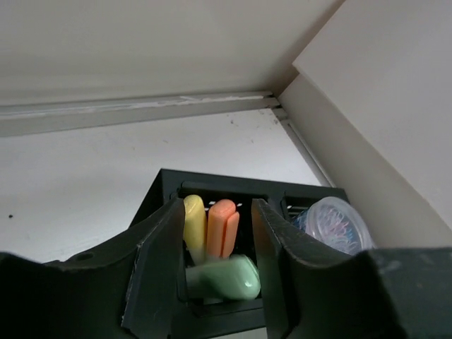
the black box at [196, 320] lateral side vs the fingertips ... Left
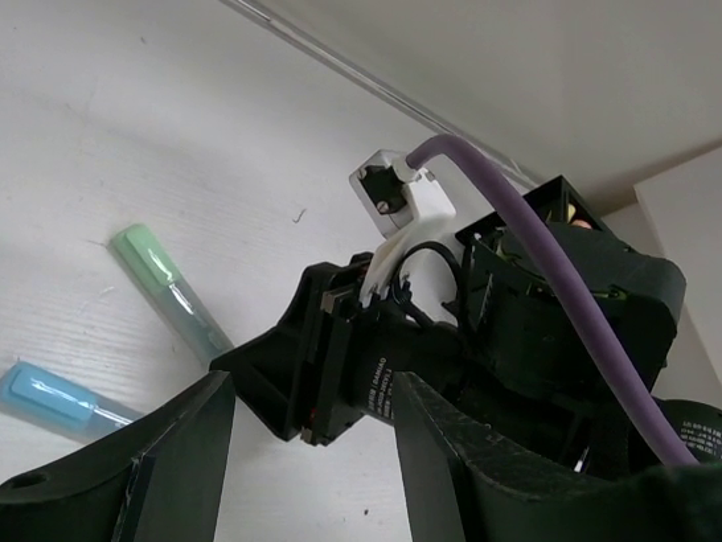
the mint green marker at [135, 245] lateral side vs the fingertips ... Left
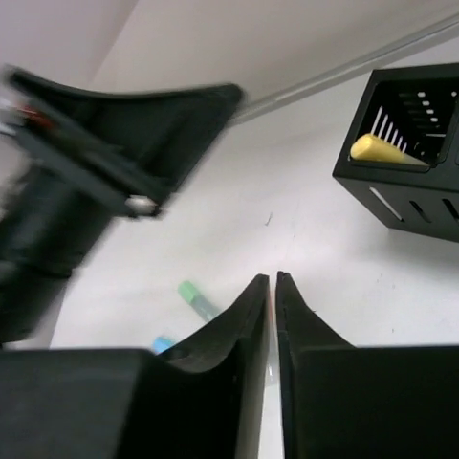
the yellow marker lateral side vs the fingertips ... Right
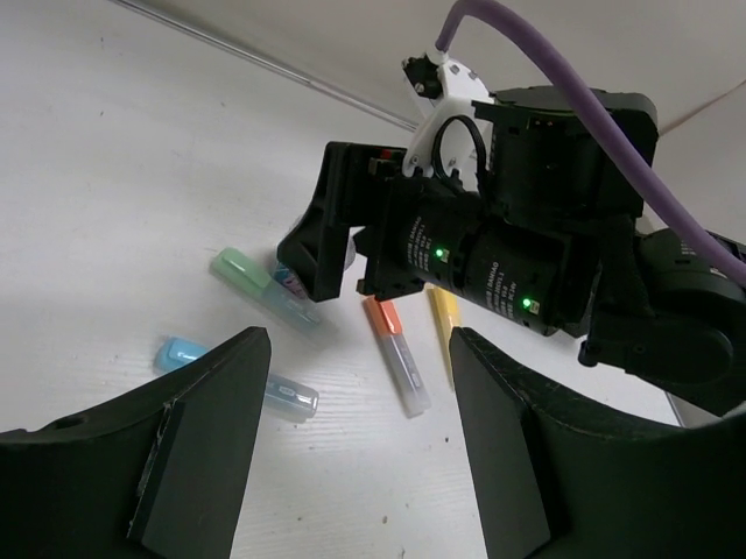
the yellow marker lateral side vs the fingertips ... Right
